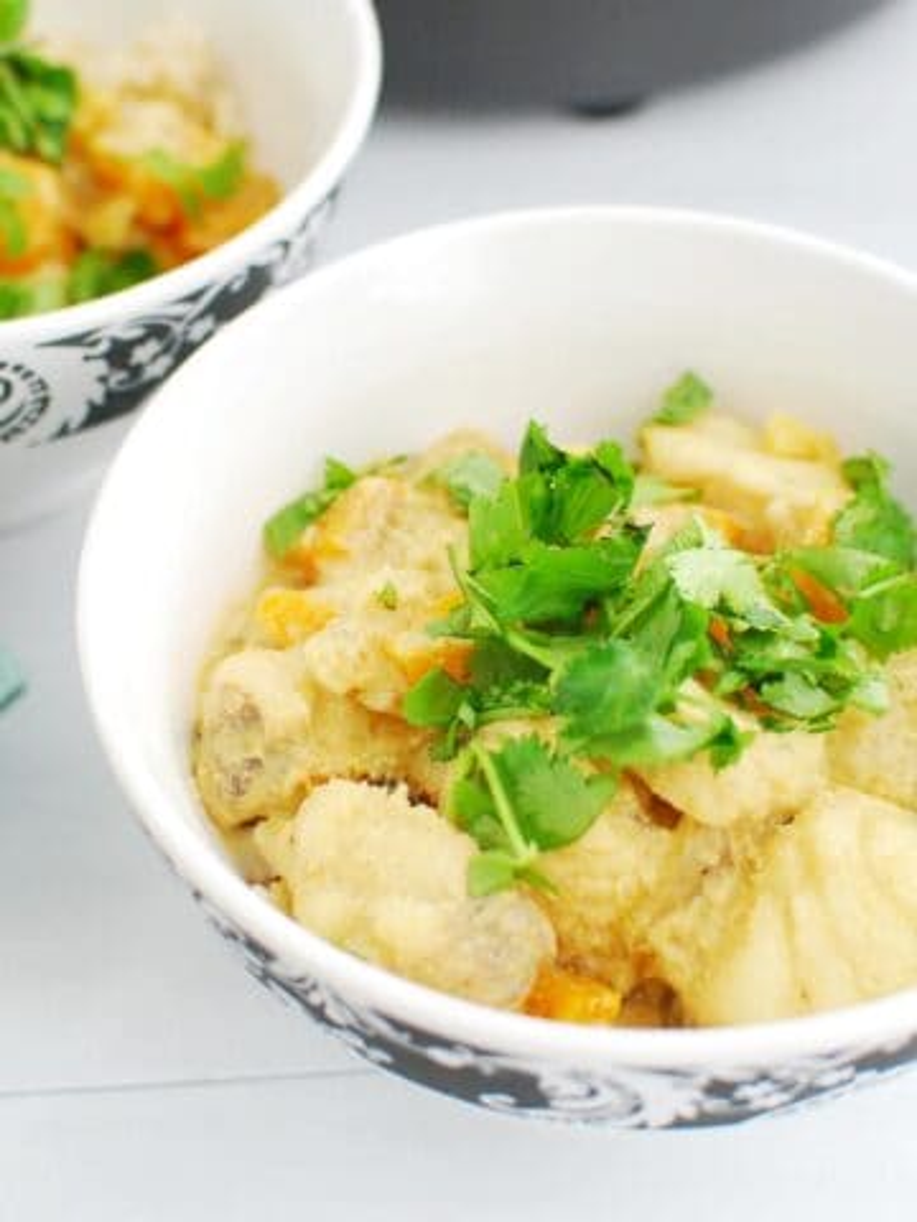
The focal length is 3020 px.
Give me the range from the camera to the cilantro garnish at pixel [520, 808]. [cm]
43.7 cm
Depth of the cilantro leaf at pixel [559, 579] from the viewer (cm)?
45.3 cm
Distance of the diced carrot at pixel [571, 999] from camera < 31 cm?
No
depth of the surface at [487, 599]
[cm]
45.4 cm
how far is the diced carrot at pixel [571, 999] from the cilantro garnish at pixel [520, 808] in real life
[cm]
2.8 cm
